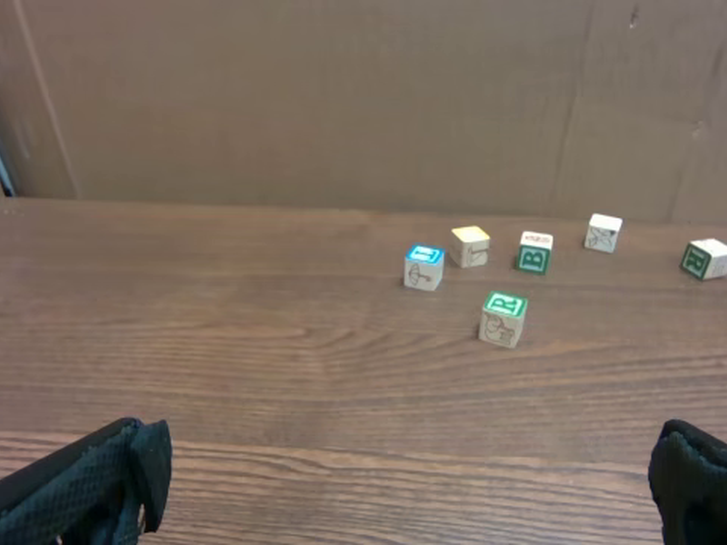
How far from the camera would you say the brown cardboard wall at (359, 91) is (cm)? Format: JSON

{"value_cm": 57.6}

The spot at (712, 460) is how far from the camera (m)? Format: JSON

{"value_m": 0.074}

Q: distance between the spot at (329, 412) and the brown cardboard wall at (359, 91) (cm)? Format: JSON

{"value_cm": 39.3}

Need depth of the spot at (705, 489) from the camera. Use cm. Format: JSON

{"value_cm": 7.5}

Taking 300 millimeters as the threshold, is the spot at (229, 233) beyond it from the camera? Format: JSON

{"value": true}

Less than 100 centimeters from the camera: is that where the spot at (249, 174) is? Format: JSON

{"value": true}

